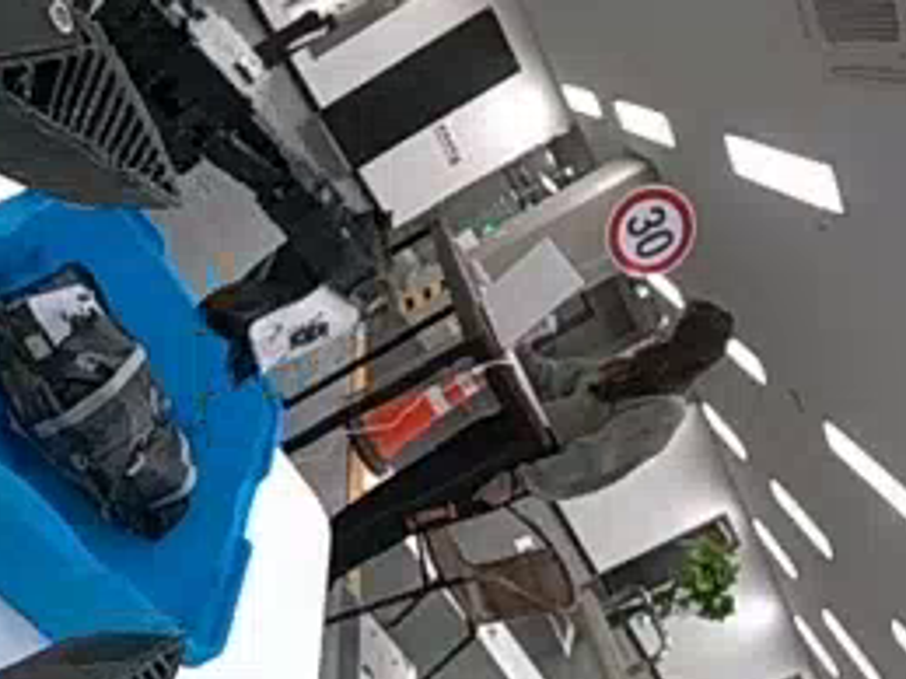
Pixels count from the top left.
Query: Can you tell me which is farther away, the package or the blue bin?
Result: the package
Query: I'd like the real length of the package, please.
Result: approximately 16.9 centimetres
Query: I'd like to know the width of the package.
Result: approximately 7.8 centimetres
